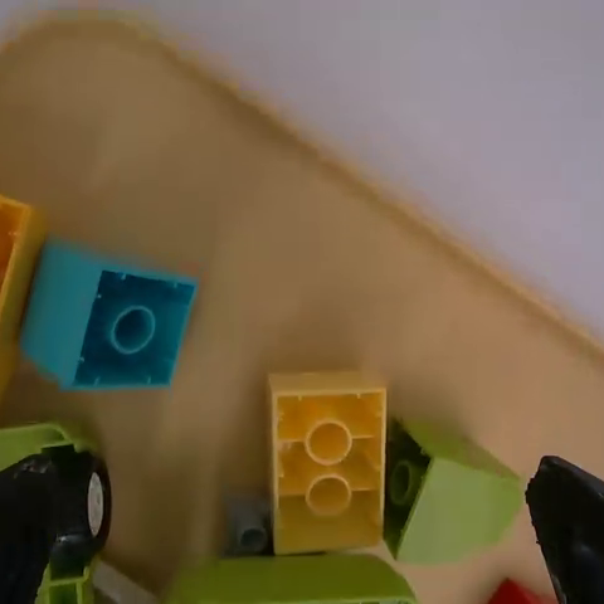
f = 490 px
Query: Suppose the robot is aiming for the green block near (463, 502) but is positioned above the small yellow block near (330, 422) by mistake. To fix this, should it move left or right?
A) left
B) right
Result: B) right
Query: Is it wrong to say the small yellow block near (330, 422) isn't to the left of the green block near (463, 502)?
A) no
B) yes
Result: B) yes
